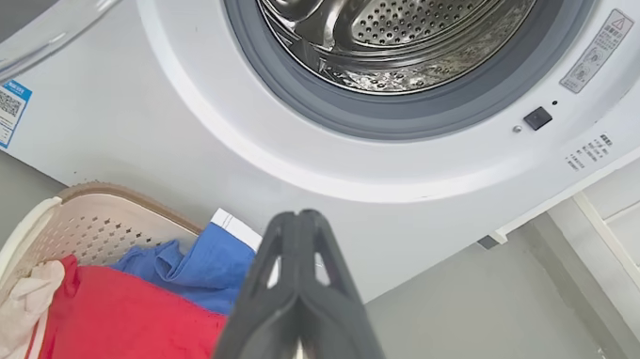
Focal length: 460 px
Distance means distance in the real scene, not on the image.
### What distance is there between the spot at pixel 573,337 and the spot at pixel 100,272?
155.1 centimetres

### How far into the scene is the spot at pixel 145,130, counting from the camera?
52.3 centimetres

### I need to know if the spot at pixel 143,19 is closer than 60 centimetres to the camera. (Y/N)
Y

